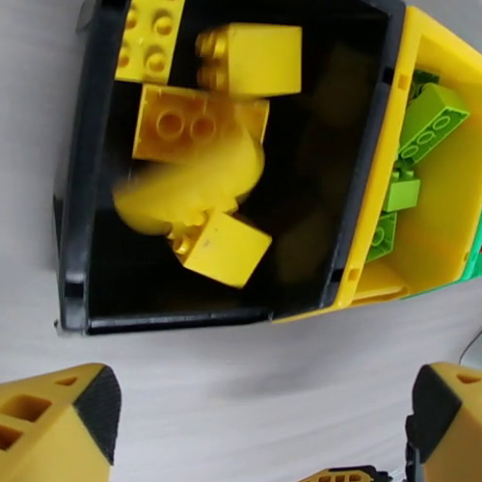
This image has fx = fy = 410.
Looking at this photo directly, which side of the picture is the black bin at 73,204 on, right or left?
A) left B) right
A
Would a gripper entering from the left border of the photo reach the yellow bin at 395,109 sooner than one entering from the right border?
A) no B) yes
A
